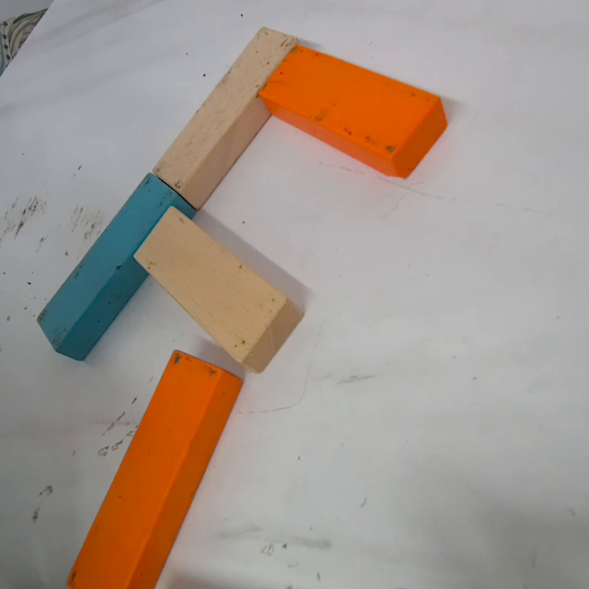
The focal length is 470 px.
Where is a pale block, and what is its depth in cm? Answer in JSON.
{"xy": [231, 116], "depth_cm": 22.2}
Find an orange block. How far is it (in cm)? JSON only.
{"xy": [128, 543], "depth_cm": 16.6}
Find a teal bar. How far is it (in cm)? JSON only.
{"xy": [105, 280], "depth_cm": 21.9}
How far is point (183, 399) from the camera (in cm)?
17.6
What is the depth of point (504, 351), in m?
0.15
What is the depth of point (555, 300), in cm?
14.6
